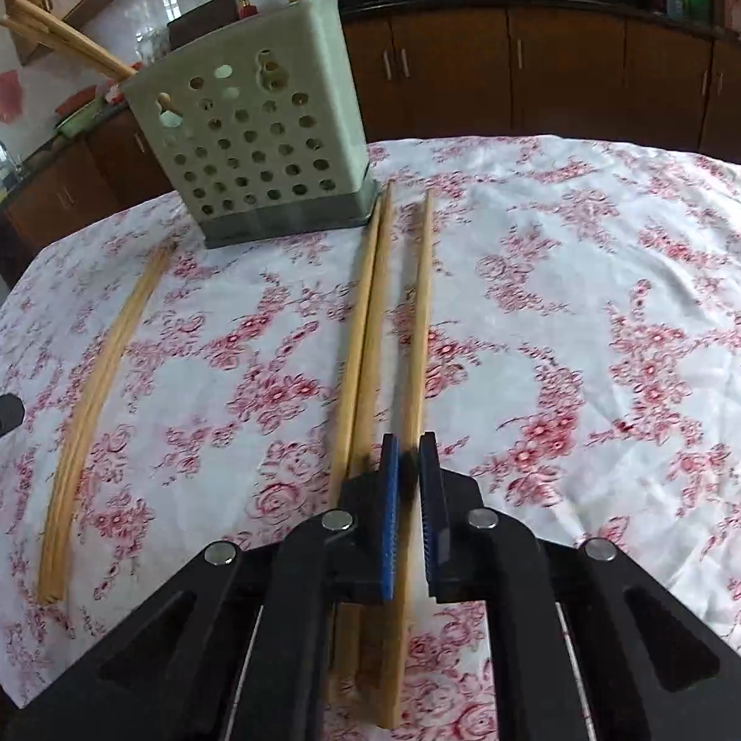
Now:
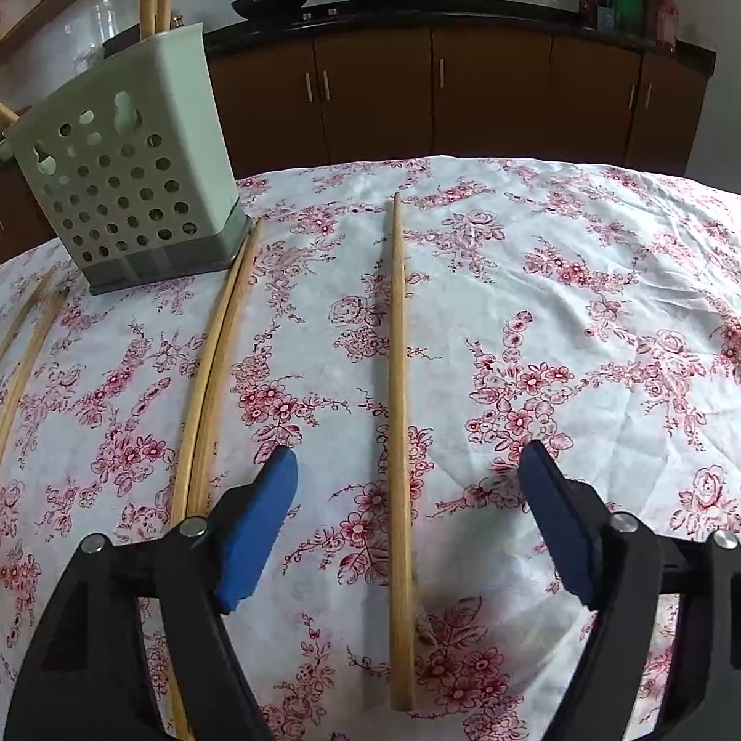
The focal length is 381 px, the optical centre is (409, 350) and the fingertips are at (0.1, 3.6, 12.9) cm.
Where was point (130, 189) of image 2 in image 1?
[267, 144]
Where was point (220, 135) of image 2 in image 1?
[354, 98]
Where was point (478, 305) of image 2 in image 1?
[605, 271]
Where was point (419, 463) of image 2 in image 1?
[573, 399]
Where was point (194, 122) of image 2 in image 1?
[338, 84]
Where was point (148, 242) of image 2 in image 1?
[280, 197]
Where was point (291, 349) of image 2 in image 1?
[444, 298]
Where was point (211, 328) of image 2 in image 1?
[361, 277]
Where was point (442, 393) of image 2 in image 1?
[586, 342]
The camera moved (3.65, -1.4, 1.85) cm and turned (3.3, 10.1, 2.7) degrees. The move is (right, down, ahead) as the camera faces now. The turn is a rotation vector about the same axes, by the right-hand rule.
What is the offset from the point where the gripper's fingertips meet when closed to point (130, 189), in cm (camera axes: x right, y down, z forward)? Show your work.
Match in image 1: (267, 144)
Lens distortion: too large to triangulate
Estimated depth ≈ 15.4 cm
Right of the camera ≈ -15.4 cm
Down from the camera ≈ -8.9 cm
Offset = (right, down, depth) − fingertips = (-15.4, -8.9, 15.4) − (0.1, 3.6, 12.9) = (-15.5, -12.5, 2.5) cm
Between the fingers? no
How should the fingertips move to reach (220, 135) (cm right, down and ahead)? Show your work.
Match in image 1: (354, 98)
Lens distortion: too large to triangulate
Estimated depth ≈ 17.9 cm
Right of the camera ≈ -11.2 cm
Down from the camera ≈ -12.8 cm
Offset = (right, down, depth) − fingertips = (-11.2, -12.8, 17.9) − (0.1, 3.6, 12.9) = (-11.3, -16.4, 5.0) cm
Between the fingers? no
